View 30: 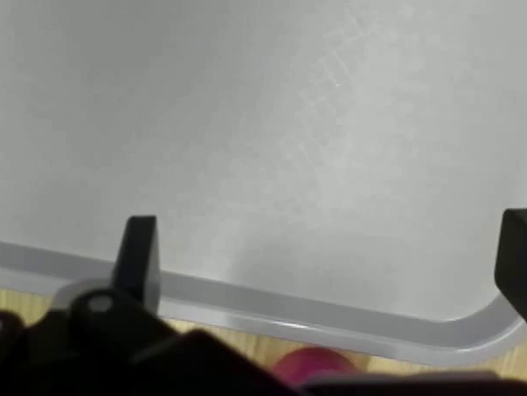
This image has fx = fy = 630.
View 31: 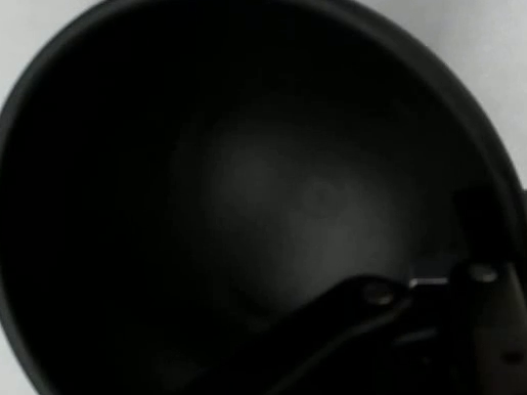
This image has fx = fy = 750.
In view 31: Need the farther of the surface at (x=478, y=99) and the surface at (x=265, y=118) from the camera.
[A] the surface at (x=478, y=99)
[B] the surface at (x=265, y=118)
[A] the surface at (x=478, y=99)
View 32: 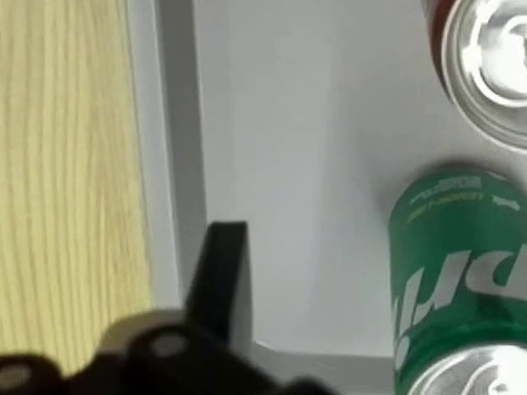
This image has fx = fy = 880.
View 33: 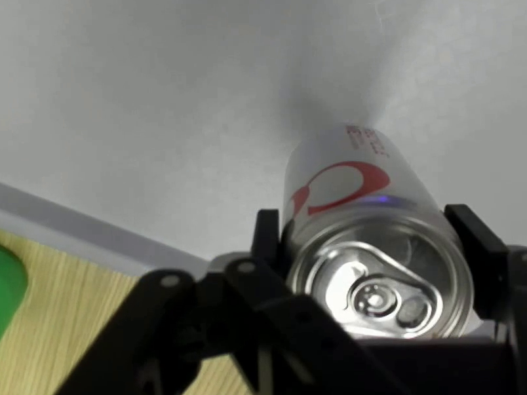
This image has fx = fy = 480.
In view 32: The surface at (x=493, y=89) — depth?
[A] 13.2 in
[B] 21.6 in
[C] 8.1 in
[C] 8.1 in
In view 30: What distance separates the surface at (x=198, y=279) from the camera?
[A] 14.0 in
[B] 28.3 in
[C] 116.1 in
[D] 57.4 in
[A] 14.0 in
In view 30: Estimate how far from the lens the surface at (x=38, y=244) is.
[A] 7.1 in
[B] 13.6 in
[B] 13.6 in
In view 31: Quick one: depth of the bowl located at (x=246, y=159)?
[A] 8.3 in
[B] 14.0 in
[A] 8.3 in
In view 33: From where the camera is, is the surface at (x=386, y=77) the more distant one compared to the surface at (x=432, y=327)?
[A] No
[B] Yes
[B] Yes
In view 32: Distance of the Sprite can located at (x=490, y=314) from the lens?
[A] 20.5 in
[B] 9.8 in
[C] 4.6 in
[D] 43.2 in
[B] 9.8 in
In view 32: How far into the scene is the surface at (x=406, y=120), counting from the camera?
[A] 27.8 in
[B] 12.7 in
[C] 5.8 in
[B] 12.7 in
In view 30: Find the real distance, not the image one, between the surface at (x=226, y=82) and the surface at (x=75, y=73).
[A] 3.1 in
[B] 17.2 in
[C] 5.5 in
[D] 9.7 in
[A] 3.1 in
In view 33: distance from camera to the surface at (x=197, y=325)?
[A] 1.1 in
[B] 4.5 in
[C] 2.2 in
[B] 4.5 in
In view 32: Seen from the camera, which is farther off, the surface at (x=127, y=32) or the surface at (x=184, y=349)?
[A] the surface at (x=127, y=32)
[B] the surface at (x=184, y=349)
[A] the surface at (x=127, y=32)
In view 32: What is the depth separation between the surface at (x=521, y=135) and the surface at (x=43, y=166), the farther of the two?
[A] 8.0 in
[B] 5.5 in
[B] 5.5 in
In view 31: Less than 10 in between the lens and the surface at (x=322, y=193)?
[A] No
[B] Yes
[B] Yes
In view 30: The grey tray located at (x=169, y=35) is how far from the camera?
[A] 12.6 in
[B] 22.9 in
[A] 12.6 in
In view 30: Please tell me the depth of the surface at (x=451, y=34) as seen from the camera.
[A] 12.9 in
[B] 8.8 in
[A] 12.9 in
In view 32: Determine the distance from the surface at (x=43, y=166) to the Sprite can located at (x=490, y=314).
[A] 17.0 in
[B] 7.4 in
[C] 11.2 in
[B] 7.4 in
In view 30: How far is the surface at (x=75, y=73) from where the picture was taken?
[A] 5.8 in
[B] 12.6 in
[B] 12.6 in
